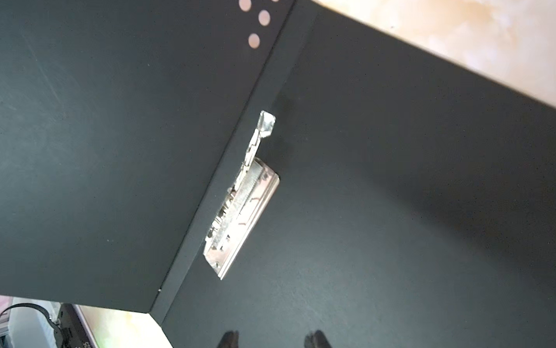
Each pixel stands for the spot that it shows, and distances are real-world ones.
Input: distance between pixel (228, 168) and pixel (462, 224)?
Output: 6.4 inches
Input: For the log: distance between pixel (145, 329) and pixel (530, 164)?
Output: 13.8 inches
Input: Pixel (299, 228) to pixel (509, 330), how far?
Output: 4.7 inches
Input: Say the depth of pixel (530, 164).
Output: 4.9 inches
